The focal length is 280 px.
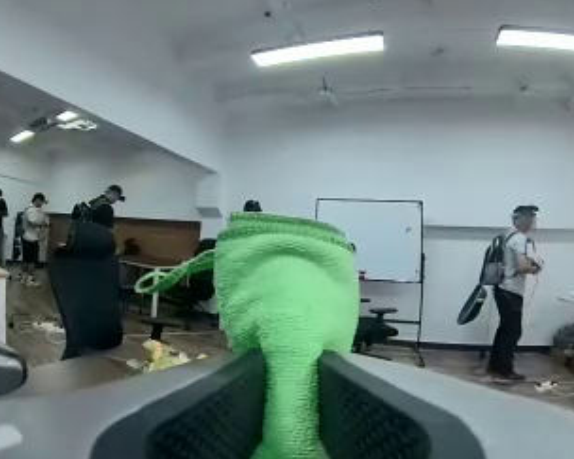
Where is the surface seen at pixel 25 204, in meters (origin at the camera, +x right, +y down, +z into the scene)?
(-5.363, -0.424, 4.657)

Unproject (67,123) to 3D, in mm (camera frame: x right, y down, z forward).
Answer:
(-3364, -1563, 3557)

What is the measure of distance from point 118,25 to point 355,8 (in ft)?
7.332

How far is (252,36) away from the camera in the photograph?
258.6cm

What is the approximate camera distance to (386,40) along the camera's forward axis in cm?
242.3

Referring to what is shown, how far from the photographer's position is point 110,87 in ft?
7.161

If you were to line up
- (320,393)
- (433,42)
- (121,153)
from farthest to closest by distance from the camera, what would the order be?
(121,153) > (433,42) > (320,393)

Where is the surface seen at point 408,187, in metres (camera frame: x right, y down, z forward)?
(1.407, -0.472, 3.111)

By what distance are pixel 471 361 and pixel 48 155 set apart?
8.017 meters

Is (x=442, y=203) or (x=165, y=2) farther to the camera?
(x=442, y=203)

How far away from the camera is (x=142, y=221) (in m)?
4.571

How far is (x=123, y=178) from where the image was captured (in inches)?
185.32

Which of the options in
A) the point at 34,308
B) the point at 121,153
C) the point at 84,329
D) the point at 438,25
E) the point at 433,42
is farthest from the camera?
the point at 121,153

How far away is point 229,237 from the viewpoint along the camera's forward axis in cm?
12.2

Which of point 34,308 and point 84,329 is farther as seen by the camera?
point 34,308

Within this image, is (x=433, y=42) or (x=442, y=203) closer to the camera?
(x=433, y=42)

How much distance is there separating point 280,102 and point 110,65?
2.140 metres

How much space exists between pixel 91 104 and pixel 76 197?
4.110 meters

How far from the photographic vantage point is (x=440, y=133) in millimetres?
2994

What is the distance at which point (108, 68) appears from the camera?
2120 millimetres

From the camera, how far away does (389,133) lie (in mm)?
3223

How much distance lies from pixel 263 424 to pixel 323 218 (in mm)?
3090

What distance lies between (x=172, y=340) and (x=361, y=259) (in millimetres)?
2176
